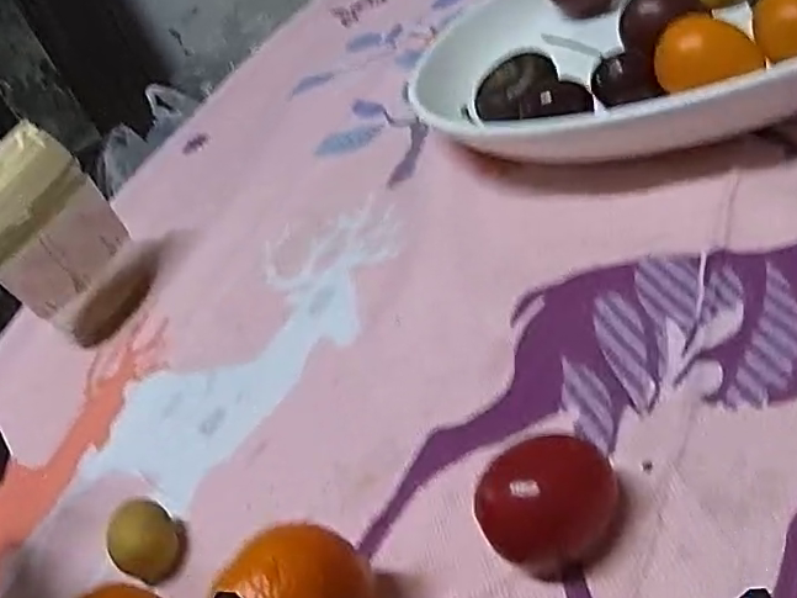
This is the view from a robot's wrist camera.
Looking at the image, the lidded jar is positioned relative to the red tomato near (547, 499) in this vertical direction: up.
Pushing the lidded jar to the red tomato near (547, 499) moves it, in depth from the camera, closer
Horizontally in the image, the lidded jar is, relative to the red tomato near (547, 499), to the left.
